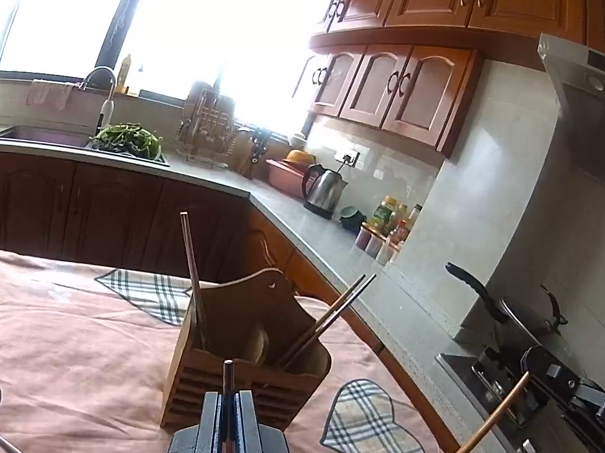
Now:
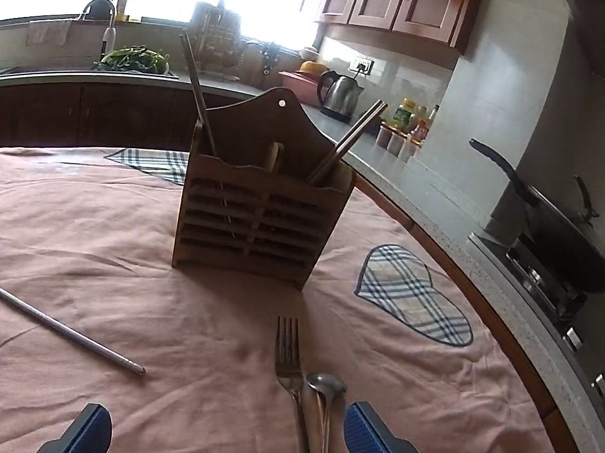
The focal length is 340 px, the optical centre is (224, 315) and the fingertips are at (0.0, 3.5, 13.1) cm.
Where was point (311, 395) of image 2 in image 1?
out of view
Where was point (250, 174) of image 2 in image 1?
[236, 366]
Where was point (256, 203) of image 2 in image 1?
[239, 387]
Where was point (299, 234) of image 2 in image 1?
[276, 409]
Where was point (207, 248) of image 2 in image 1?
[193, 417]
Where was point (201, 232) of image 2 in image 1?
[189, 405]
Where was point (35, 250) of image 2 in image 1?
[36, 402]
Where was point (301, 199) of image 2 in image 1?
[280, 384]
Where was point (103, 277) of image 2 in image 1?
[102, 439]
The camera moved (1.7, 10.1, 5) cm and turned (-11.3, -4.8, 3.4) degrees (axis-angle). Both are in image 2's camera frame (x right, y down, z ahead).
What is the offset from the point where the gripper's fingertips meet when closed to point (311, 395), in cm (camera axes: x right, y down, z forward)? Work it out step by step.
Match in image 1: out of view, so can't triangulate
Depth ≈ 25.4 cm
Right of the camera ≈ 6.8 cm
Down from the camera ≈ 6.2 cm
Offset = (right, down, depth) - fingertips = (6.8, 6.2, 25.4) - (0.0, 3.5, 13.1) = (6.8, 2.7, 12.3) cm
Between the fingers? no
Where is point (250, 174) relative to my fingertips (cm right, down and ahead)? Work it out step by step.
Match in image 1: (236, 366)
Lens distortion: too large to triangulate
Depth ≈ 26.2 cm
Right of the camera ≈ 2.2 cm
Down from the camera ≈ -11.6 cm
Offset = (right, down, depth) - fingertips = (2.2, -11.6, 26.2) - (0.0, 3.5, 13.1) = (2.2, -15.1, 13.1) cm
Between the fingers? no
